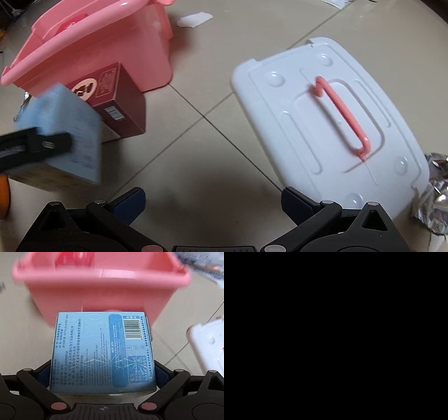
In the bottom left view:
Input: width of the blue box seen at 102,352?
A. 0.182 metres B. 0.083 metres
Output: B
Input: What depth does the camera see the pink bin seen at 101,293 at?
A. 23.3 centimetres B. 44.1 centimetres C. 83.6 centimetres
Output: A
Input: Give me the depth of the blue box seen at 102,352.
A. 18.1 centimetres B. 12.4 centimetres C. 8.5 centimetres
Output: B
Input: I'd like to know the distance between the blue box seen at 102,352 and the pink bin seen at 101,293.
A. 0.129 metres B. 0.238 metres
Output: A
